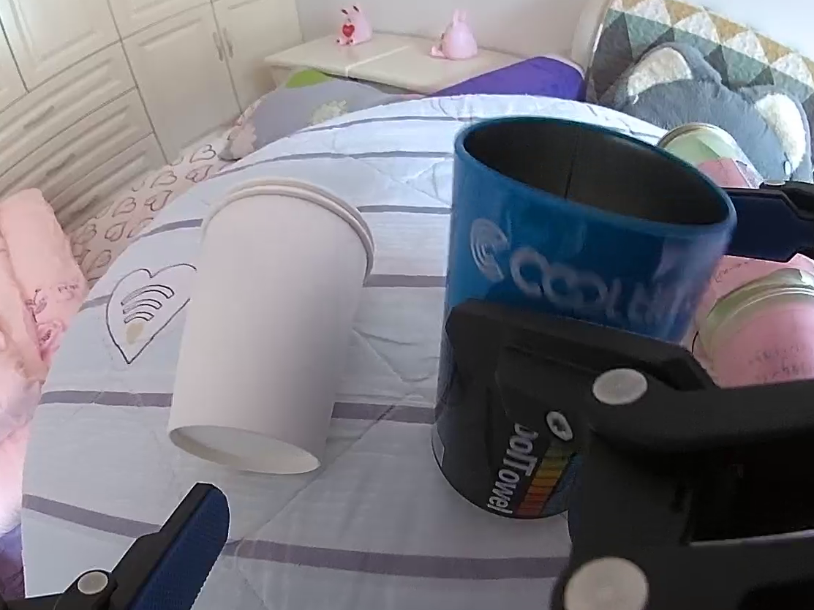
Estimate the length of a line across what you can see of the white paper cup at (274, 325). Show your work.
Real size ≈ 5.6 cm
Edge pixels: (188, 309), (348, 340)
Size in pixels = √((348 - 188)² + (340 - 309)²) = 163 px
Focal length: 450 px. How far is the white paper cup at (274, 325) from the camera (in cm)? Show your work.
Depth = focal length × real size / size in pixels = 450 × 5.6 / 163 = 15.5 cm
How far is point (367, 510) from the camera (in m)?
0.148
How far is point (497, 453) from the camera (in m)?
0.113
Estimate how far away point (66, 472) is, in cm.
16.1
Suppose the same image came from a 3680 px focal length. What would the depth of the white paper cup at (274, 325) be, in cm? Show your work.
Depth = focal length × real size / size in pixels = 3680 × 5.6 / 163 = 126.4 cm
